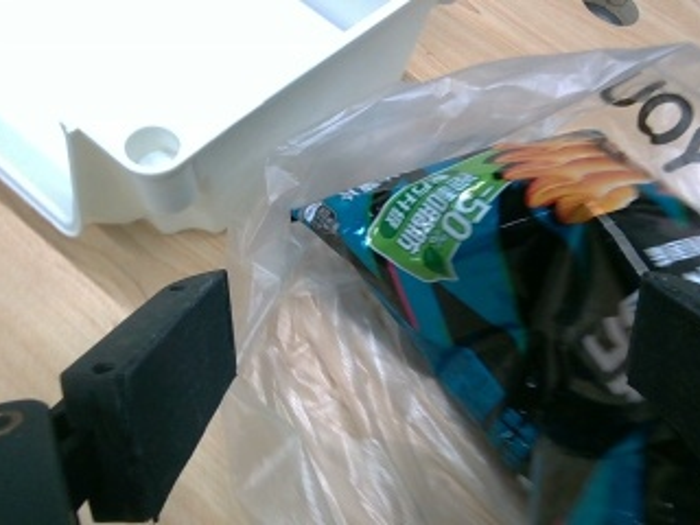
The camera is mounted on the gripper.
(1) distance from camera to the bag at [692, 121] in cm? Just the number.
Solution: 23.3
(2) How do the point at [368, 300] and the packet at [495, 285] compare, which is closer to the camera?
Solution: packet at [495, 285]
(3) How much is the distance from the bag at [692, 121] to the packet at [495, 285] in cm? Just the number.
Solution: 17.0
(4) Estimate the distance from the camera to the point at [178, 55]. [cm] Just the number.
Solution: 26.4
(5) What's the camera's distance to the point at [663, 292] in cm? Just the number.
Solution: 8.1
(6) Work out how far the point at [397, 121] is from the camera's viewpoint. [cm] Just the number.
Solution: 19.3
